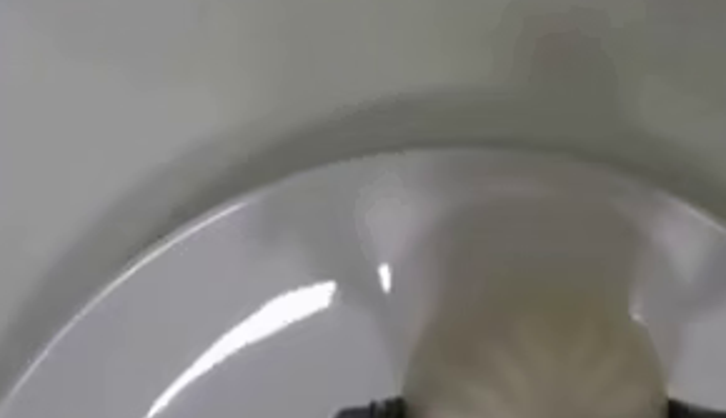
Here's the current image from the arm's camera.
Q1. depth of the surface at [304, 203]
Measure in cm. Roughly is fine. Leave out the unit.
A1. 25

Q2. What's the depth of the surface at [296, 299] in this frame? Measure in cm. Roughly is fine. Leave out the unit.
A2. 26

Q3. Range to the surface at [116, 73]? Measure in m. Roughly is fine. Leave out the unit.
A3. 0.28

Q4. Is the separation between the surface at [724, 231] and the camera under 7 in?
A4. nope

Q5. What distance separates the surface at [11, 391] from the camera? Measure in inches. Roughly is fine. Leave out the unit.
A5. 10

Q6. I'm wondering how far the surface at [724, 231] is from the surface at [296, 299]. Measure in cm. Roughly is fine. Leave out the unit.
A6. 14

